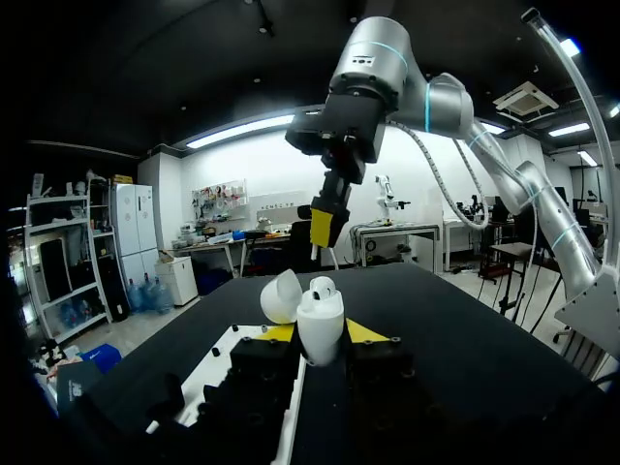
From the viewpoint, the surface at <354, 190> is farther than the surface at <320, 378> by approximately 2.80m.
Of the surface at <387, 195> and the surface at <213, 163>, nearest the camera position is the surface at <387, 195>.
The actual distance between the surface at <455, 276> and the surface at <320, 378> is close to 2.81m.
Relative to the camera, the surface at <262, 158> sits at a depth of 3.05m.
